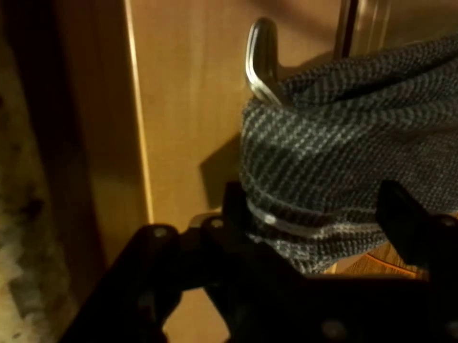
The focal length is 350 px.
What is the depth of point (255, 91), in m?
0.144
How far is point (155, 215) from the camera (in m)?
0.142
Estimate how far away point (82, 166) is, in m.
0.120
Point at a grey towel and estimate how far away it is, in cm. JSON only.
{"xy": [346, 142], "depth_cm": 13.6}
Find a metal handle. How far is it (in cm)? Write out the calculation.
Pixel: (261, 60)
Opposite edges: (255, 21), (270, 104)
Span in pixels = √((270 - 255)² + (104 - 21)²) = 84 px
True span ≈ 3.2 cm
Distance from the camera = focal length · true span / span in pixels = 350 · 3.2 / 84 = 13.3 cm
